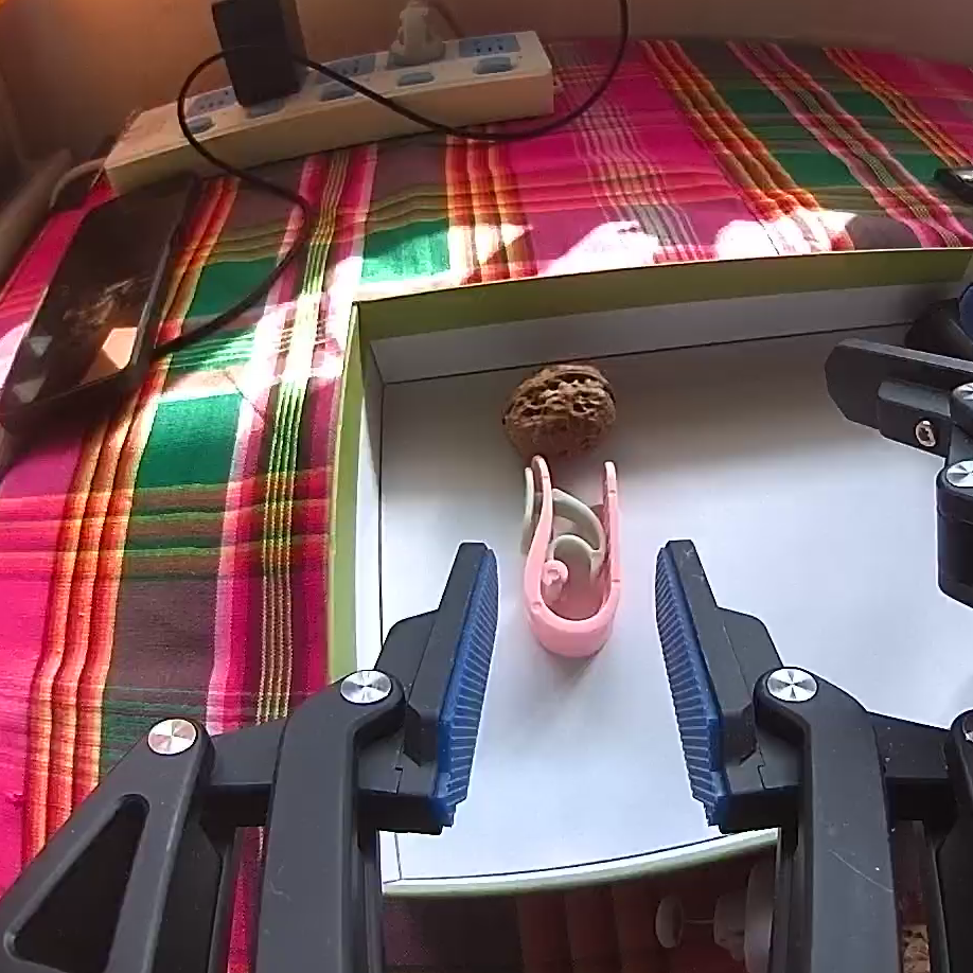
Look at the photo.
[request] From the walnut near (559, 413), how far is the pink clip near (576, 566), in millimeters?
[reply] Best guess: 38 mm.
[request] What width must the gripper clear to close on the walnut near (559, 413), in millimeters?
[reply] Looks like 29 mm.
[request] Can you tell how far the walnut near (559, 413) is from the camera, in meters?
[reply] It's about 0.162 m away.
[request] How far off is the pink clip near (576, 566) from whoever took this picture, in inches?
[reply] The camera is 5.7 in from the pink clip near (576, 566).
